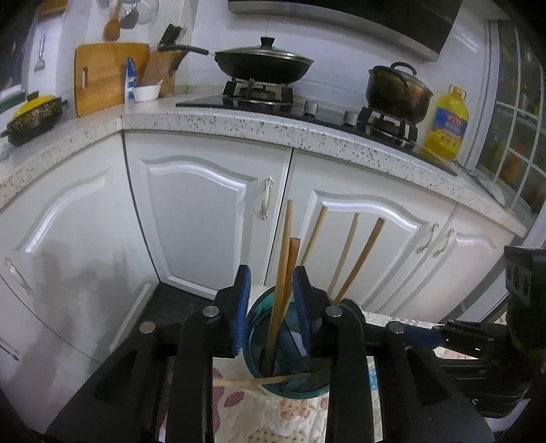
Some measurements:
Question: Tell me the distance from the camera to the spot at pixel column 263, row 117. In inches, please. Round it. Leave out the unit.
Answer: 15

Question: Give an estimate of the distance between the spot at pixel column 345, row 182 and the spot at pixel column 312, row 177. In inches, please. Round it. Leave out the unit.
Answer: 3

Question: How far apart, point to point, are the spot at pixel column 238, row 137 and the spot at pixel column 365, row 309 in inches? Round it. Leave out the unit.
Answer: 28

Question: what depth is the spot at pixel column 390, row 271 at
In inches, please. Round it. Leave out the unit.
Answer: 21

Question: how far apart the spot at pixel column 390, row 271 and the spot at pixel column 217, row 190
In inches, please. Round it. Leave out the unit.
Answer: 21

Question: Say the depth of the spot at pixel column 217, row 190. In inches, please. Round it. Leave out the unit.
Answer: 19

